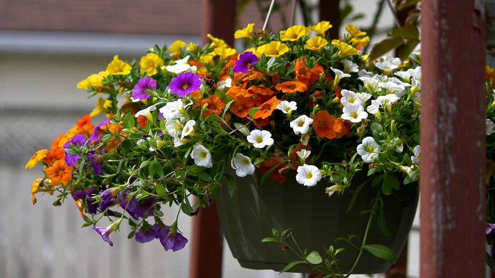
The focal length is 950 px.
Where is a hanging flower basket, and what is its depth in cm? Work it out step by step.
Location: (311, 221)
Edges: (220, 219), (410, 225)
Size in the image = √((410 - 220)² + (225 - 219)²) = 190 px
Actual size ≈ 27.0 cm
Depth = focal length · actual size / size in the image = 950 · 27.0 / 190 = 135.0 cm
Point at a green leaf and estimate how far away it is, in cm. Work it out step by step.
Location: (381, 251)
Edges: (363, 245), (396, 258)
Size in the image = √((396 - 363)² + (258 - 245)²) = 35 px
Actual size ≈ 4.7 cm
Depth = focal length · actual size / size in the image = 950 · 4.7 / 35 = 127.6 cm
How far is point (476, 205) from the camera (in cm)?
104.1
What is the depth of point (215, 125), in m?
1.285
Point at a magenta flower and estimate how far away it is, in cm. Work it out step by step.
Location: (171, 238)
Edges: (157, 231), (184, 245)
Size in the image = √((184 - 157)² + (245 - 231)²) = 30 px
Actual size ≈ 4.4 cm
Depth = focal length · actual size / size in the image = 950 · 4.4 / 30 = 139.3 cm
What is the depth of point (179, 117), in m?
1.293
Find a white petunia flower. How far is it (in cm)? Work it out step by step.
Location: (181, 66)
Edges: (165, 67), (197, 66)
Size in the image = √((197 - 165)² + (67 - 66)²) = 32 px
Actual size ≈ 4.8 cm
Depth = focal length · actual size / size in the image = 950 · 4.8 / 32 = 142.5 cm
